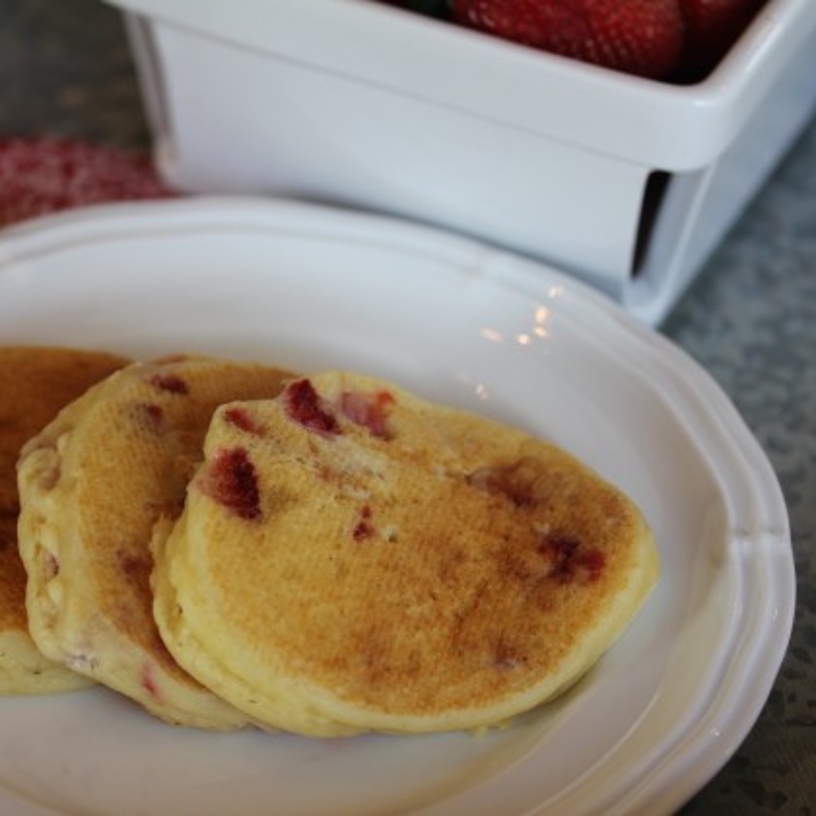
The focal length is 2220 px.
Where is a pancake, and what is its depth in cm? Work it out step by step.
Location: (391, 562)
Edges: (158, 554), (655, 574)
Size in pixels = √((655 - 158)² + (574 - 554)²) = 497 px
True size ≈ 8.7 cm
Distance from the camera = focal length × true size / size in pixels = 2220 × 8.7 / 497 = 38.9 cm
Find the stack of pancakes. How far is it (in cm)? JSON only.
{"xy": [247, 546], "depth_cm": 37.9}
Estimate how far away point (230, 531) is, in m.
0.378
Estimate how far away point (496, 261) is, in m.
0.469
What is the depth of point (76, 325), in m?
0.473
